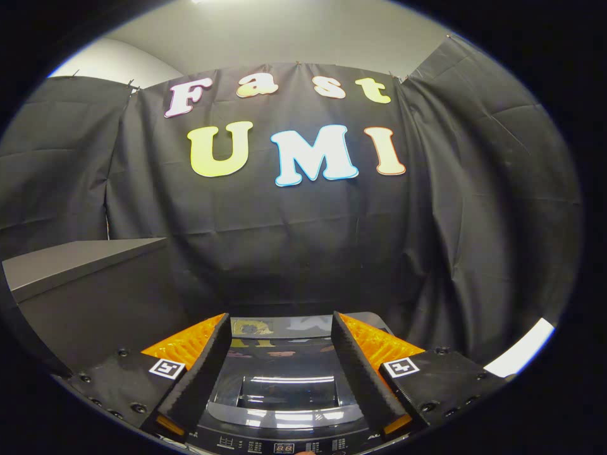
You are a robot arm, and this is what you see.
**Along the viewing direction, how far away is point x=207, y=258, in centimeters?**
About 83.5cm

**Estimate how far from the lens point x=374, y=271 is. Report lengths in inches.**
About 34.0in

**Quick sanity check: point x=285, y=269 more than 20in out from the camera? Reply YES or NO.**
YES

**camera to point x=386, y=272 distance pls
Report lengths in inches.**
About 34.3in

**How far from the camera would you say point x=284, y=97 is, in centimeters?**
About 84.8cm

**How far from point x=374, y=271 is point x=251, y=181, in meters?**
About 0.699m

